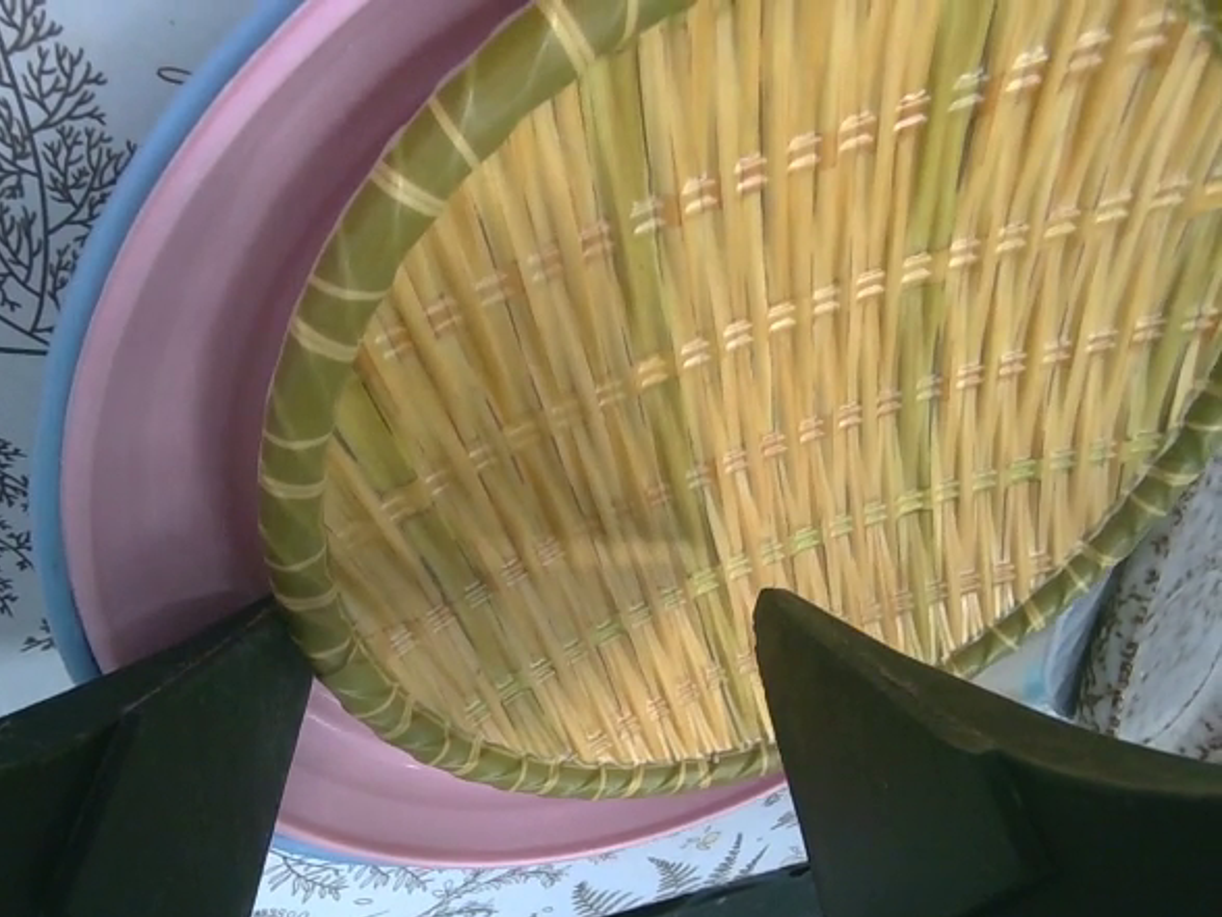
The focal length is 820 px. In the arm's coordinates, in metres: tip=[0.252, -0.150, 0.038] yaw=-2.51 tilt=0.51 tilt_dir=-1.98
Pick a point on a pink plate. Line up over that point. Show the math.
Pink plate: at (163, 460)
Where the gripper would land: (532, 604)
Offset right in the picture: about -0.052 m
Offset up in the picture: about 0.042 m
Picture right, in the arm's axes = (cos(yaw), sin(yaw)) = (cos(-2.51), sin(-2.51)) = (-0.807, -0.590)
Picture up, in the arm's axes = (-sin(yaw), cos(yaw)) = (0.590, -0.807)
Move = offset right * picture right + offset up * picture up = -0.052 * (-0.807, -0.590) + 0.042 * (0.590, -0.807) = (0.067, -0.003) m
Goal = tip + move = (0.252, -0.150) + (0.067, -0.003) = (0.319, -0.153) m
Distance to move = sqrt(0.067^2 + (-0.003)^2) = 0.067 m
Lined up already (within 0.02 m)? 0.067 >= 0.02, so no
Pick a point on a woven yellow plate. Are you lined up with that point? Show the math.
Woven yellow plate: at (724, 375)
Where the gripper would land: (532, 604)
Offset right in the picture: about 0.033 m
Offset up in the picture: about 0.040 m
Picture right, in the arm's axes = (cos(yaw), sin(yaw)) = (cos(-2.51), sin(-2.51)) = (-0.807, -0.590)
Picture up, in the arm's axes = (-sin(yaw), cos(yaw)) = (0.590, -0.807)
Move = offset right * picture right + offset up * picture up = 0.033 * (-0.807, -0.590) + 0.040 * (0.590, -0.807) = (-0.003, -0.052) m
Goal = tip + move = (0.252, -0.150) + (-0.003, -0.052) = (0.249, -0.202) m
Distance to move = sqrt((-0.003)^2 + (-0.052)^2) = 0.052 m
Lined up (within 0.02 m)? 0.052 >= 0.02, so no
